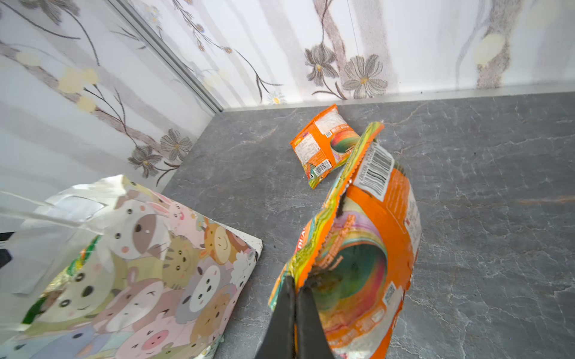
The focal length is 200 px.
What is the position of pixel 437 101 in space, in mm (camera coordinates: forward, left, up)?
(376, -262, 122)

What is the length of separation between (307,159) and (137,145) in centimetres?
58.6

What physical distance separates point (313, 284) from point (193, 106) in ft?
2.735

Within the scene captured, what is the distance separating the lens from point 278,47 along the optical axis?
0.495 metres

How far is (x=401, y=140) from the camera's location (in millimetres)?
369

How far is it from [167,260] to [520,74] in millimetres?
564

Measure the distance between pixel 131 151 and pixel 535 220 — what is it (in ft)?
2.957

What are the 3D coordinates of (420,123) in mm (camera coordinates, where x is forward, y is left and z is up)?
(369, -227, 83)

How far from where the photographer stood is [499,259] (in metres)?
0.233

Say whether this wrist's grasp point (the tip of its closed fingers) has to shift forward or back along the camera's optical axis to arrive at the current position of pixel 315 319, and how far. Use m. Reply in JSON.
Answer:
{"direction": "back", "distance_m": 0.026}

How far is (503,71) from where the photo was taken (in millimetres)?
338

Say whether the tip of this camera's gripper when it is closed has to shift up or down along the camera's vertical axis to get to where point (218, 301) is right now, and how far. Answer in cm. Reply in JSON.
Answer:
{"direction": "down", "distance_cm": 11.6}

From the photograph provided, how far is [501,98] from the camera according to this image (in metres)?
0.325

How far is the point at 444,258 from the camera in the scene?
0.843ft

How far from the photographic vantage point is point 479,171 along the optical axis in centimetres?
28.6

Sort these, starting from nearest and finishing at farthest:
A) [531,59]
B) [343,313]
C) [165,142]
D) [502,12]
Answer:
[343,313] → [502,12] → [531,59] → [165,142]

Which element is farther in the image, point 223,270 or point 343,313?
point 223,270

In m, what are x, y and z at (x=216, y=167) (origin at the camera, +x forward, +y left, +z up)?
(0.600, 0.232, 0.012)

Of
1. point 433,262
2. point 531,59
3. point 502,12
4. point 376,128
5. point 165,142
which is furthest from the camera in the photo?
point 165,142

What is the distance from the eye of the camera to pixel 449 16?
1.038 feet

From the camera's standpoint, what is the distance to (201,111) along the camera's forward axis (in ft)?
2.606

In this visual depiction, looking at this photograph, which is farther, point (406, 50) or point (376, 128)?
point (406, 50)

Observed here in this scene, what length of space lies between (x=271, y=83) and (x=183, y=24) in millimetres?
280

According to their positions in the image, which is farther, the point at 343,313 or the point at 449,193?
the point at 449,193

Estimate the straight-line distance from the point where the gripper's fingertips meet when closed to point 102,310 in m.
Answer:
0.173

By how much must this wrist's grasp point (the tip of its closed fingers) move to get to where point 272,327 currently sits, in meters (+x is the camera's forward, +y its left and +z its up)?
(-0.029, 0.006, 0.004)

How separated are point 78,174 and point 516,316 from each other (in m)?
0.900
